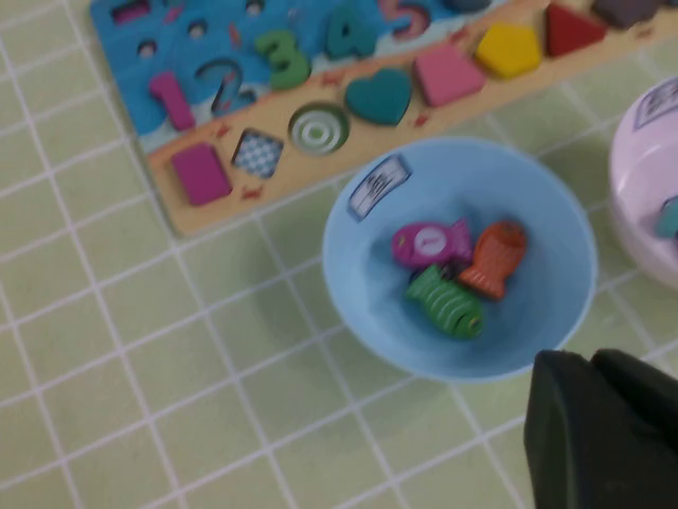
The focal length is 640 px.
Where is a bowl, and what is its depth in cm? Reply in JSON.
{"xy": [439, 179], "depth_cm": 32.8}
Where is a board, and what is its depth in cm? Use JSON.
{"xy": [196, 71], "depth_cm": 38.3}
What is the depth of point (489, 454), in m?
0.301
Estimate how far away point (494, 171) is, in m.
0.314
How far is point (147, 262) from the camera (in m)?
0.348
